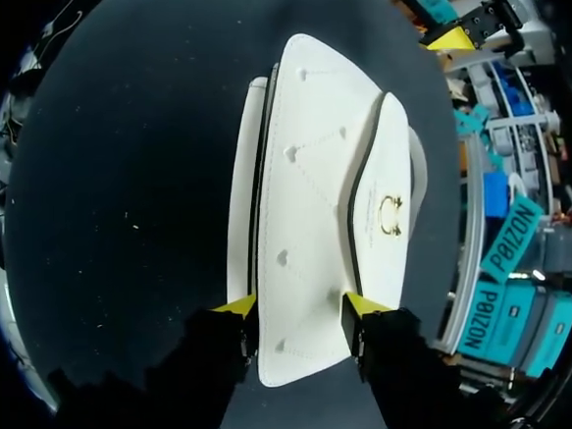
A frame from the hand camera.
Input: From this vantage point, how far off is the bag seen at (312, 187)?
Output: 4.0 inches.
Input: I'd like the distance from the camera to the small gold clasp seen at (390, 216).
Output: 5.1 inches.
Input: I want to know how far the surface at (138, 143) is from the camera.
Output: 4.1 inches.
